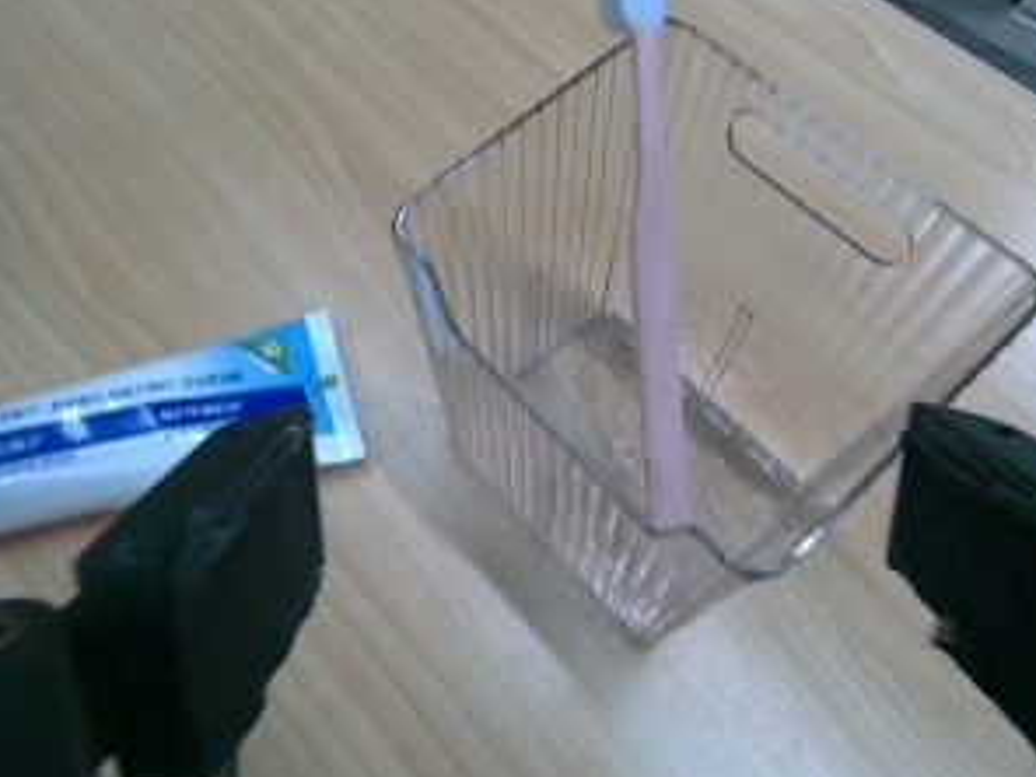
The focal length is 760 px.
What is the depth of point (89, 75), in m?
0.33
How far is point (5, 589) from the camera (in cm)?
23.0
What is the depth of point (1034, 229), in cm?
31.4
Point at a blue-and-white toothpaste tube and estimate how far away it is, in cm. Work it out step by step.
Pixel: (54, 456)
Opposite edges: (51, 393), (82, 512)
Span in pixels = √((82 - 51)² + (512 - 393)²) = 123 px
True span ≈ 3.7 cm
Distance from the camera = focal length × true span / span in pixels = 760 × 3.7 / 123 = 22.9 cm
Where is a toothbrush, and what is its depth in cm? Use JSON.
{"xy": [652, 295], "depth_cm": 19.2}
